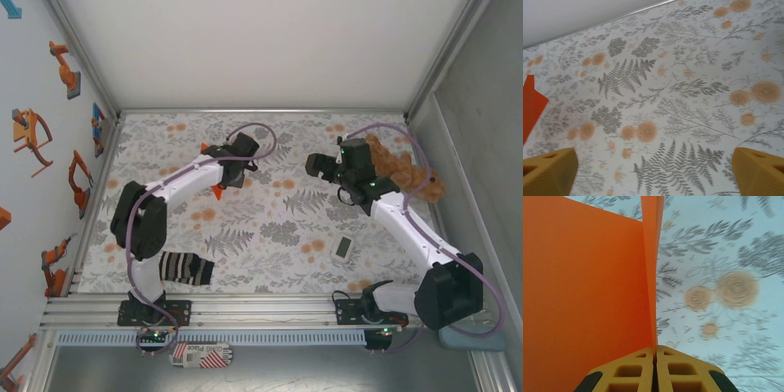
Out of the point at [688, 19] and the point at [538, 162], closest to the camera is the point at [538, 162].
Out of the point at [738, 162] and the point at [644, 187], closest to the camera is the point at [738, 162].
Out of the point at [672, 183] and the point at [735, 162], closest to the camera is the point at [735, 162].
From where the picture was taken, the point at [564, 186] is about 3in away.
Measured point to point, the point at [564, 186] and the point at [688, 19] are 16in apart.
